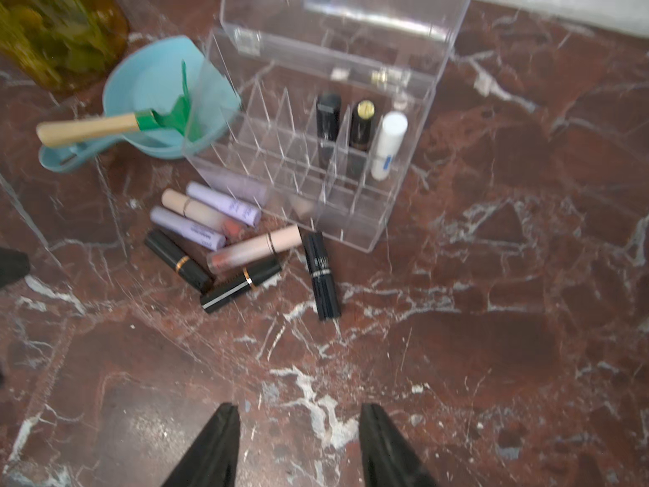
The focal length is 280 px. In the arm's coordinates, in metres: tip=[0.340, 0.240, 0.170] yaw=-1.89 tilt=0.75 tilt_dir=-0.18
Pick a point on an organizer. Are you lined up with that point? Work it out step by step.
Organizer: pixel (288, 51)
Going straight down, the gripper lands at: (320, 368)
Gap right in the image ≈ -0.018 m
Gap up in the image ≈ 0.223 m
Image right, in the arm's axes = (cos(yaw), sin(yaw)) = (cos(-1.89), sin(-1.89)) = (-0.314, -0.949)
Image up, in the arm's axes = (-sin(yaw), cos(yaw)) = (0.949, -0.314)
Move = gap right × image right + gap up × image up = -0.018 × (-0.314, -0.949) + 0.223 × (0.949, -0.314) = (0.217, -0.053) m
New position = tip + move = (0.340, 0.240) + (0.217, -0.053) = (0.557, 0.187) m
Distance to move = √(0.217² + (-0.053)²) = 0.223 m
Lined up (within 0.02 m)? 0.223 ≥ 0.02, so no
